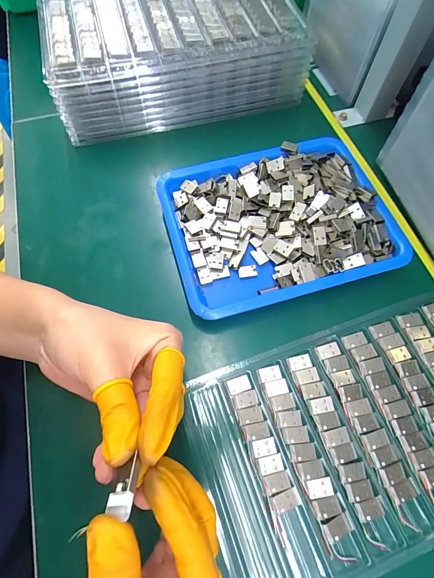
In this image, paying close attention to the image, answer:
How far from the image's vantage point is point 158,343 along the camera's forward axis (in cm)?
19.0

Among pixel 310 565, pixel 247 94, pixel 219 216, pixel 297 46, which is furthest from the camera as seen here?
pixel 247 94

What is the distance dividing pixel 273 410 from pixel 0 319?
0.706ft

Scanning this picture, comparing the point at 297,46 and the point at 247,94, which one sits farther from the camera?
the point at 247,94

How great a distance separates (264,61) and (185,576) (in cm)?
45.2

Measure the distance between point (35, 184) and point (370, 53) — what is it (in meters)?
0.411

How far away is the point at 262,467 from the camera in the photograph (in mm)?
236

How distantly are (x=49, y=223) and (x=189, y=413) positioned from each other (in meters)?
0.249

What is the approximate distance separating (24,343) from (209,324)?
0.463ft

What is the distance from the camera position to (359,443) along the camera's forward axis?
24.4 centimetres

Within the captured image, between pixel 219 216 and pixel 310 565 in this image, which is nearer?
pixel 310 565

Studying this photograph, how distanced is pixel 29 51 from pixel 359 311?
647 millimetres

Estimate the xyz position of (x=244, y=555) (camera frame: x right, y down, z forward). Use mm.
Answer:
(19, 189, 222)

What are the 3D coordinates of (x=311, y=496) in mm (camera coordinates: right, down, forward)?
(69, 152, 229)

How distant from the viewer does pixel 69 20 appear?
0.360m

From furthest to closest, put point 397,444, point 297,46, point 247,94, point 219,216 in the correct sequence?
point 247,94 > point 297,46 > point 219,216 > point 397,444

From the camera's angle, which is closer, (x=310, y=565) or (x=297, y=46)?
(x=310, y=565)

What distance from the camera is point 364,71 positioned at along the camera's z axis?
14.76 inches

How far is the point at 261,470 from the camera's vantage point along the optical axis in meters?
0.236

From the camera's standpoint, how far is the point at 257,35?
0.343 m

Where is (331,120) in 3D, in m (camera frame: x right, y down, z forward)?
(0.146, -0.216, 0.401)

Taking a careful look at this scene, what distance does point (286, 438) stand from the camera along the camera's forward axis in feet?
0.799

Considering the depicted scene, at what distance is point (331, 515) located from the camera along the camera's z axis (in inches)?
8.82
